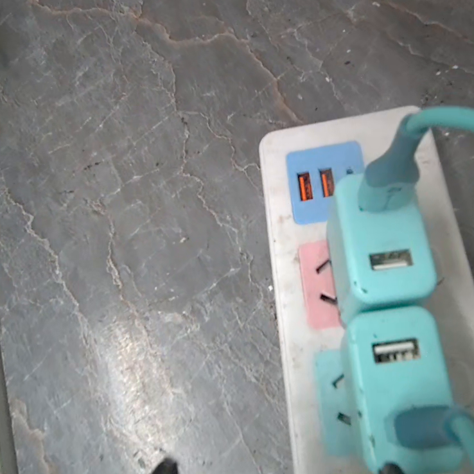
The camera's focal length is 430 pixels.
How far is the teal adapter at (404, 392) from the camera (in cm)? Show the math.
Real size ≈ 2.9 cm
Opposite edges: (355, 403), (449, 383)
Size in the image = √((449 - 355)² + (403 - 383)²) = 96 px
Depth = focal length × real size / size in the image = 430 × 2.9 / 96 = 13.0 cm
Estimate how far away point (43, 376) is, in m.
0.21
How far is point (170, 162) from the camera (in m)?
0.24
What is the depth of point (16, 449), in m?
0.20
